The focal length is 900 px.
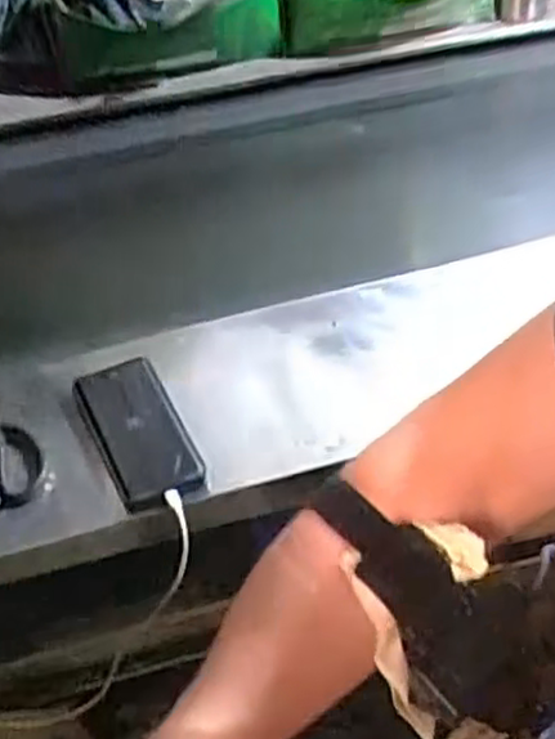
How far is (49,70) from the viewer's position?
1.36 metres

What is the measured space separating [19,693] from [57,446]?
679 millimetres

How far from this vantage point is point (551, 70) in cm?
123.8

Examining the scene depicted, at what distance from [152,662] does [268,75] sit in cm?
88.6

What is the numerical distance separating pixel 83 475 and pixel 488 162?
725mm

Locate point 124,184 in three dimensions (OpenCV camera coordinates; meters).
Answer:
(-0.195, -0.232, 1.231)

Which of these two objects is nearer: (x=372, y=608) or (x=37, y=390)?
(x=372, y=608)

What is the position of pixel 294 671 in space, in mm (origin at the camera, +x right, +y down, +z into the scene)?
(7, 143, 411)

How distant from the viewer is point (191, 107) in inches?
50.33

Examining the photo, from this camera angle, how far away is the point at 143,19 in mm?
1233

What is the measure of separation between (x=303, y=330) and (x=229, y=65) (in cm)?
47.5

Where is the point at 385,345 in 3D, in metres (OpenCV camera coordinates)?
(0.117, -0.023, 0.973)

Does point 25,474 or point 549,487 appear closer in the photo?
point 549,487

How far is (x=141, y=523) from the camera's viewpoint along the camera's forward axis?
0.84 meters

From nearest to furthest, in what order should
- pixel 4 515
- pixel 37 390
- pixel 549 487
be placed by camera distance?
pixel 549 487, pixel 4 515, pixel 37 390

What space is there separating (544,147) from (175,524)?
0.76 metres

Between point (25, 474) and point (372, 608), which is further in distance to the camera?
point (25, 474)

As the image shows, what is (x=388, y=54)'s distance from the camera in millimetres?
1274

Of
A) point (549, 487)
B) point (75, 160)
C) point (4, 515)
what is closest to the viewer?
point (549, 487)

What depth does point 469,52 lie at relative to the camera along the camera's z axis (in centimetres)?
126.4

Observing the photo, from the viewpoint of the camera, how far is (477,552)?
41.3cm

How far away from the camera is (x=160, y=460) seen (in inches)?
34.01
